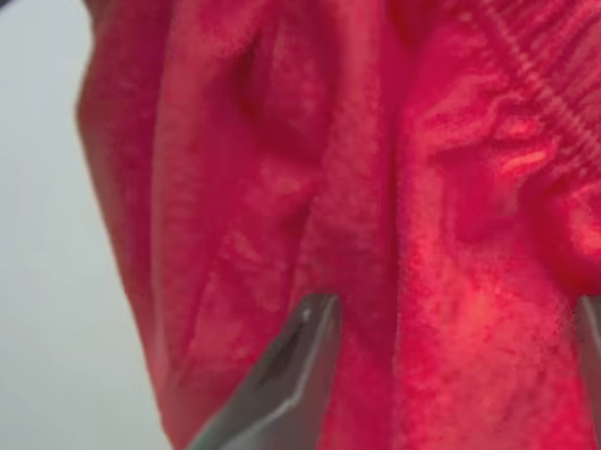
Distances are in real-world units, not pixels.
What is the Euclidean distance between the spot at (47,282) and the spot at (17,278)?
~2.4 cm.
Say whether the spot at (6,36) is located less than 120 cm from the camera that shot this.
Yes.
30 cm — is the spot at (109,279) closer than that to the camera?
No.
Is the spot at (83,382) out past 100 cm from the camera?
No.
